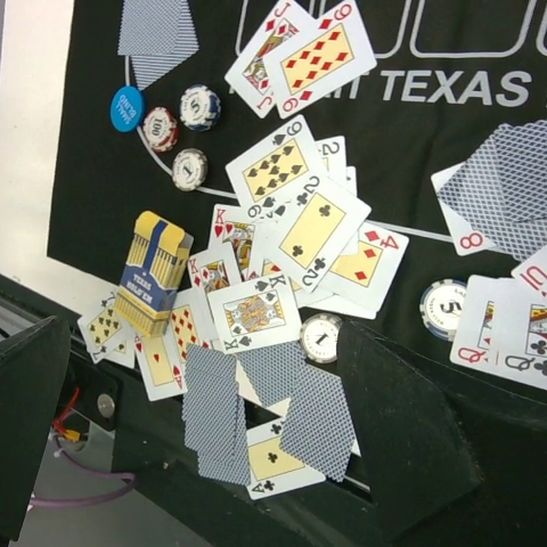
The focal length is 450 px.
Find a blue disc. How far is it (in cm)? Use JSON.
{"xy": [127, 107], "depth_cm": 49.9}
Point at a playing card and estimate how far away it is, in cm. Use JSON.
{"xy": [321, 59], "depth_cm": 36.7}
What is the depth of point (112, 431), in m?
0.550
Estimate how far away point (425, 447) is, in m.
0.089
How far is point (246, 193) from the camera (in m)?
0.418
